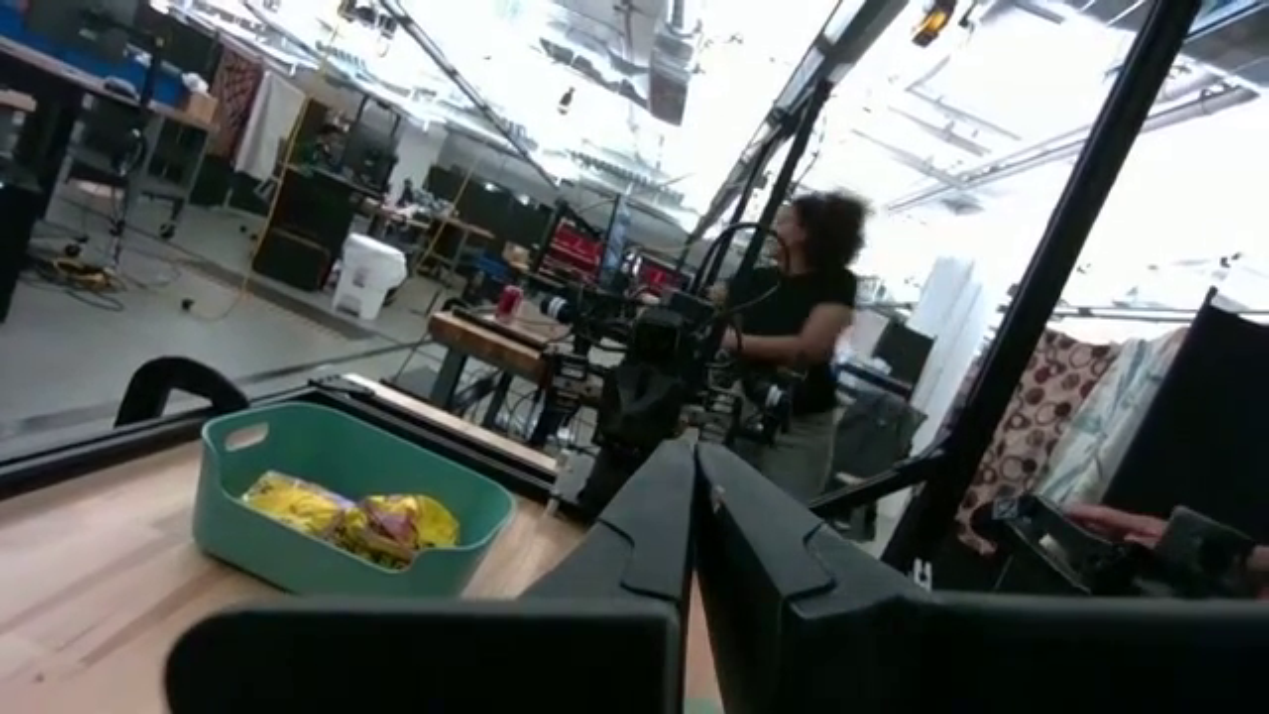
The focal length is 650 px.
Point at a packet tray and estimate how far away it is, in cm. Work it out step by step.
Pixel: (320, 546)
Edge pixels: (203, 451), (472, 572)
Size in pixels = √((472 - 203)² + (572 - 451)²) = 295 px
Actual size ≈ 18.9 cm
Distance = focal length · actual size / size in pixels = 650 · 18.9 / 295 = 41.6 cm
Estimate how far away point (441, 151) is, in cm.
534.0
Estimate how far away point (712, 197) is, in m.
5.266
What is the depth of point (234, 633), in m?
0.035
